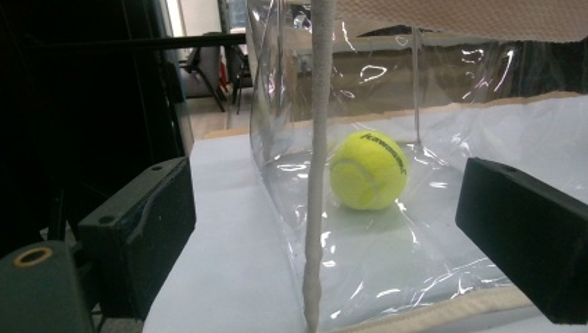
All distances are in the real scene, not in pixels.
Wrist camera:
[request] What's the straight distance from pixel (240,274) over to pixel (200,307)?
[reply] The distance separating pixel (240,274) and pixel (200,307) is roughly 3.5 cm.
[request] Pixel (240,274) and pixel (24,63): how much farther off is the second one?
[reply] The offset in depth of pixel (24,63) relative to pixel (240,274) is 45.4 cm.
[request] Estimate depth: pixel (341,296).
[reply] The camera's distance to pixel (341,296) comes out to 18.8 cm.
